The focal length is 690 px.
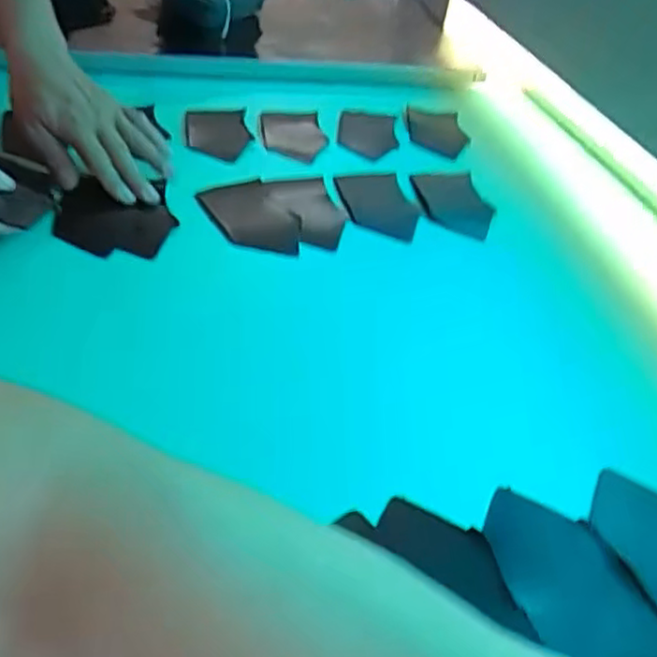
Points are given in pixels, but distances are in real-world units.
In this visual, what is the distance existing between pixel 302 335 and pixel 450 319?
0.16 meters

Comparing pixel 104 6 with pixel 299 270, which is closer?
pixel 299 270

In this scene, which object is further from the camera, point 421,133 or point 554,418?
point 421,133

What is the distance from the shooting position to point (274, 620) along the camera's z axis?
0.636 feet

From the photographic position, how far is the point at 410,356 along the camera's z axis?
0.75 m

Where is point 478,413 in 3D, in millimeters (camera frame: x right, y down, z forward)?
(170, 96, 785)

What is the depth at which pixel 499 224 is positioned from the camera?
0.73 metres

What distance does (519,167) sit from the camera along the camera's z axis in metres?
0.86

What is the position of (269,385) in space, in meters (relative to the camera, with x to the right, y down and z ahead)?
(-0.063, 0.060, 0.735)

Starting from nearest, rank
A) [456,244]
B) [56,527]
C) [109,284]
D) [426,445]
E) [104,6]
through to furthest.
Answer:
[56,527] < [109,284] < [456,244] < [426,445] < [104,6]

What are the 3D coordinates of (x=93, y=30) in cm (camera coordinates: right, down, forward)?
(-34.6, -43.9, 102.0)

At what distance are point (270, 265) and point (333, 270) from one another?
0.06 m

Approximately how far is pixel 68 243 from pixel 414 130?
1.693 feet

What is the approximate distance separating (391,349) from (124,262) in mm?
288

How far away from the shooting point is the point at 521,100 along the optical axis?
1.07 meters

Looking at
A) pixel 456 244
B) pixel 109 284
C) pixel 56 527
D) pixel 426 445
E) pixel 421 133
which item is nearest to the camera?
pixel 56 527

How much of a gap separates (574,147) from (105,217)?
0.74 m

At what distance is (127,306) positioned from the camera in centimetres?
66.3

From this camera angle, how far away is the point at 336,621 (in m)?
0.20

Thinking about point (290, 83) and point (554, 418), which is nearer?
point (554, 418)

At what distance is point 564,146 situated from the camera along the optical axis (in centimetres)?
106.7

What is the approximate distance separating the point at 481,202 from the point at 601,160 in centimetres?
38.4

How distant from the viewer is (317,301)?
68.7 cm
